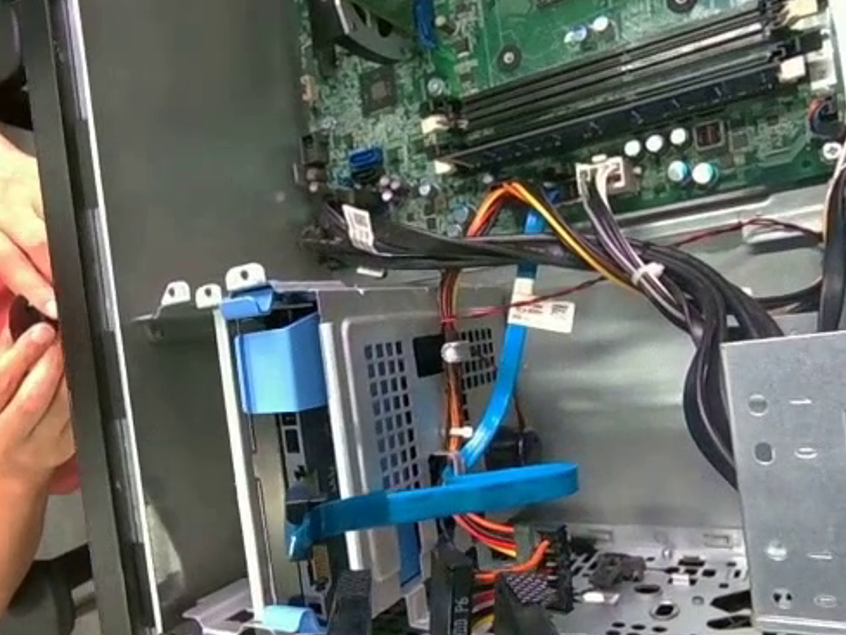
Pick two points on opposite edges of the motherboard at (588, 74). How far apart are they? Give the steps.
Actual size ~ 25.2 cm
Endpoints: (303, 74), (834, 74)
Apparent size = 834 - 303 = 531 px
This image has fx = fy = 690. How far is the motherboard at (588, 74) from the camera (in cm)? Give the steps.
Distance = focal length * actual size / apparent size = 690 * 25.2 / 531 = 32.7 cm
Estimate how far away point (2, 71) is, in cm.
69.4
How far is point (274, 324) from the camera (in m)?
0.23
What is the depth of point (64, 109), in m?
0.24
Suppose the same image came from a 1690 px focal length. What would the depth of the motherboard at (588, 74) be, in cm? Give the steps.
Distance = focal length * actual size / apparent size = 1690 * 25.2 / 531 = 80.2 cm
